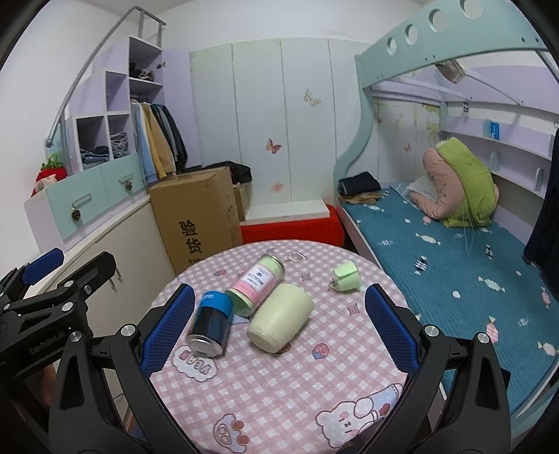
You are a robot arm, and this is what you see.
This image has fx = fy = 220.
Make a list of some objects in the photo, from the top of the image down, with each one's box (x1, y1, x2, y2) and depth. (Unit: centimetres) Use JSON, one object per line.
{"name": "pink pillow", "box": [409, 148, 465, 219], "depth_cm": 105.6}
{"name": "folded dark clothing", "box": [202, 161, 252, 184], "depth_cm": 156.6}
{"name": "cardboard box", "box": [149, 168, 242, 275], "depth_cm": 114.6}
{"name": "folded dark clothing", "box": [338, 171, 382, 197], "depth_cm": 155.5}
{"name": "cardboard box", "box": [233, 183, 252, 221], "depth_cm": 157.4}
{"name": "red storage box", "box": [241, 205, 344, 247], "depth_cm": 156.1}
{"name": "pink and green can", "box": [225, 254, 285, 317], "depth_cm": 37.6}
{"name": "small light green cup", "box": [333, 261, 361, 292], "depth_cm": 40.1}
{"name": "pale green cylinder", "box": [247, 283, 314, 353], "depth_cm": 32.3}
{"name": "black and blue can", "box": [187, 291, 234, 358], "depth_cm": 28.5}

